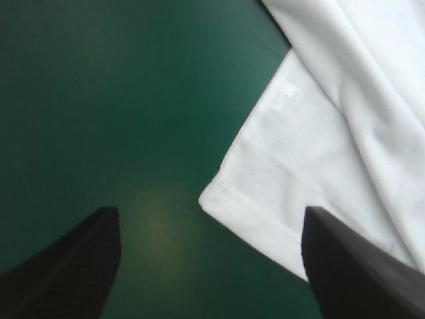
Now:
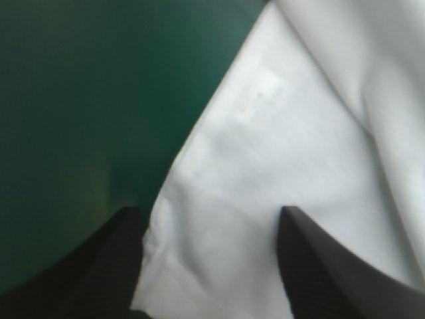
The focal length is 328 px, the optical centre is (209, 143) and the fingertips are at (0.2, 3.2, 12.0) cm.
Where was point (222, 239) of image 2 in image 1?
[264, 174]
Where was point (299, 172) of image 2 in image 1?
[308, 138]
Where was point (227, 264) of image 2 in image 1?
[267, 189]
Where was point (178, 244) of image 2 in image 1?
[237, 176]
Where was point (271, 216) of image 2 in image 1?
[293, 163]
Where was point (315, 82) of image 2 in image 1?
[315, 89]
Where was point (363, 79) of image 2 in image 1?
[339, 87]
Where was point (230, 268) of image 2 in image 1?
[268, 191]
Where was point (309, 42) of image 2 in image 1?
[311, 68]
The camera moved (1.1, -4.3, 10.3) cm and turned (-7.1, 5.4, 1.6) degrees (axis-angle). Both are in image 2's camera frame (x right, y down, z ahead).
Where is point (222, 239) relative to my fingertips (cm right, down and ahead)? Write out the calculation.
Same point in image 1: (264, 174)
Lens distortion: small
Without the rotation = (264, 174) rotated by (7.1, -5.4, -1.6) degrees = (233, 132)
Shift in y = 132 - 239 = -107 px
Pixels from centre = 132 - 143 = -11 px
Depth = (focal length × move down - pixels from centre × move ahead) / shift = (328 × (-4.3) - (-11) × 10.3) / (-107) = (-1410.4 - (-113.3)) / (-107) = -1297.1 / (-107) = 12.1 cm
Right of the camera = (x - centre x) × depth / focal length = (222 - 209) × 12.1 / 328 = 0.5 cm
Down from the camera = (y - centre y) × depth / focal length = (239 - 143) × 12.1 / 328 = 3.5 cm
Offset = (right, down, depth) - fingertips = (0.5, 3.5, 12.1) - (0.2, 3.2, 12.0) = (0.3, 0.3, 0.1) cm
Between the fingers? yes
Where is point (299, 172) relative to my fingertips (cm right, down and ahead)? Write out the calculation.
Same point in image 1: (308, 138)
Lens distortion: small
Without the rotation = (308, 138) rotated by (7.1, -5.4, -1.6) degrees = (275, 95)
Shift in y = 95 - 172 = -77 px
Pixels from centre = 95 - 143 = -48 px
Depth = (focal length × move down - pixels from centre × move ahead) / shift = (328 × (-4.3) - (-48) × 10.3) / (-77) = (-1410.4 - (-494.4)) / (-77) = -916 / (-77) = 11.9 cm
Right of the camera = (x - centre x) × depth / focal length = (299 - 209) × 11.9 / 328 = 3.3 cm
Down from the camera = (y - centre y) × depth / focal length = (172 - 143) × 11.9 / 328 = 1.1 cm
Offset = (right, down, depth) - fingertips = (3.3, 1.1, 11.9) - (0.2, 3.2, 12.0) = (3.1, -2.1, -0.1) cm
Between the fingers? no
